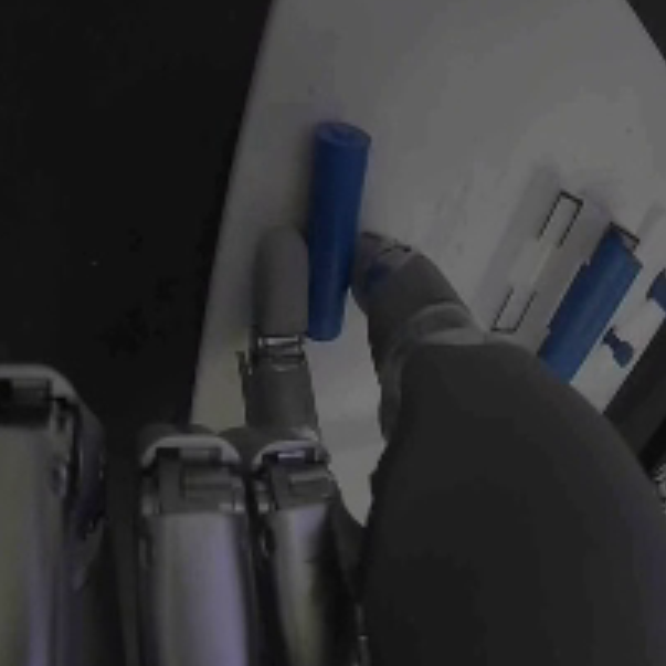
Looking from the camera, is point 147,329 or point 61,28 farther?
point 147,329

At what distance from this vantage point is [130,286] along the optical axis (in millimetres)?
117

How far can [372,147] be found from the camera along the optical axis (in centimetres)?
12.3

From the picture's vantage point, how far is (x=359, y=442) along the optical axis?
0.192 metres

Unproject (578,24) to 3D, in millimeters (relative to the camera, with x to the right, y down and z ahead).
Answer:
(84, -89, 129)

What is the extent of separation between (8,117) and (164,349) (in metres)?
0.069

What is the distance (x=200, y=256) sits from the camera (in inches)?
4.80

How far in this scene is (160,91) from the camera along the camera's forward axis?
9.6 centimetres

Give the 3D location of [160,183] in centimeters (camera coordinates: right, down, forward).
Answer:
(-4.4, -3.1, 10.7)

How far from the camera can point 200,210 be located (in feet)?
0.377

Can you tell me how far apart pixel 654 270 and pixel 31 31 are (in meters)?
0.321

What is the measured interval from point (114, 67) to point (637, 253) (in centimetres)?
26.0

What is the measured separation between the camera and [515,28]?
12.1 centimetres

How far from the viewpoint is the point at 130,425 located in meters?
0.140

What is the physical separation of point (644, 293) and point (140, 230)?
0.295 meters

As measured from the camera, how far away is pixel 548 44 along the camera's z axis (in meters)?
0.129

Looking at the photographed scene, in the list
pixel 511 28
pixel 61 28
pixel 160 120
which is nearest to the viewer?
pixel 61 28

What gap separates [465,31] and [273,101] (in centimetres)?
5.8

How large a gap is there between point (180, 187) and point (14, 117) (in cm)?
4.3

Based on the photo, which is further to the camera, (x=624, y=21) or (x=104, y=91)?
(x=624, y=21)

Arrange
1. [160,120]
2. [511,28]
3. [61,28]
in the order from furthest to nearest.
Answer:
[511,28]
[160,120]
[61,28]

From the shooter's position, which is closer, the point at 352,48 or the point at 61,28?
the point at 61,28

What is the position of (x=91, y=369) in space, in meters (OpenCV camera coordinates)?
(-0.073, 0.008, 0.123)
